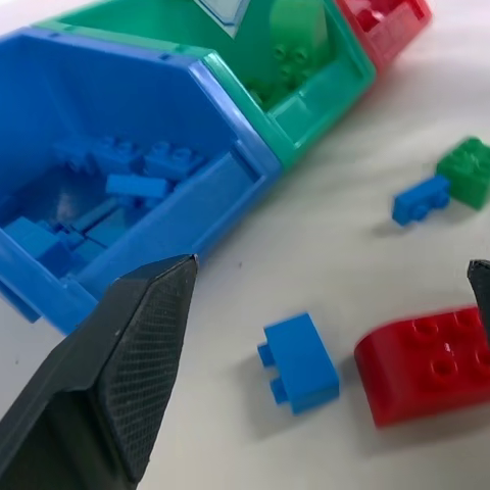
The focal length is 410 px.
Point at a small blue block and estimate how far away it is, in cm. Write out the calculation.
Pixel: (300, 362)
Endpoints: (282, 320), (314, 407)
Size in the image = sqrt((314 - 282)**2 + (407 - 320)**2) = 93 px
Actual size ~ 3.5 cm
Depth = focal length * actual size / size in the image = 410 * 3.5 / 93 = 15.4 cm
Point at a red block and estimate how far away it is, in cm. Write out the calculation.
Pixel: (433, 362)
Endpoints: (415, 318), (438, 413)
Size in the image = sqrt((438 - 415)**2 + (413 - 318)**2) = 98 px
Actual size ~ 3.3 cm
Depth = focal length * actual size / size in the image = 410 * 3.3 / 98 = 13.8 cm
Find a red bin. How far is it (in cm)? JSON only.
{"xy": [388, 21], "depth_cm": 30.1}
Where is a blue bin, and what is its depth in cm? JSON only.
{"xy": [164, 209], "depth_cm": 16.6}
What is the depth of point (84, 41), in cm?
21.4
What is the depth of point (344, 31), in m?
0.259
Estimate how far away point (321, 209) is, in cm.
22.4
